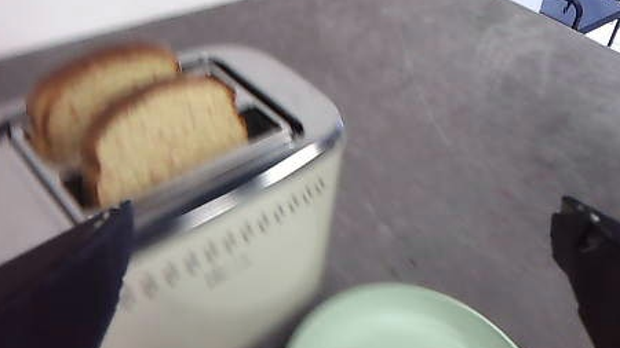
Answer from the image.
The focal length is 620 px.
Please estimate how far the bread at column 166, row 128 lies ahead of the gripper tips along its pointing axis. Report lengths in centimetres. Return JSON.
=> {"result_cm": 23.3}
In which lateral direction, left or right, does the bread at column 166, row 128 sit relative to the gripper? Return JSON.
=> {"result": "left"}
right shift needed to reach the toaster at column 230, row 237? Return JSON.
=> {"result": false}
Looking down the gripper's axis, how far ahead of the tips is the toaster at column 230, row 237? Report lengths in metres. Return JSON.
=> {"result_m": 0.216}
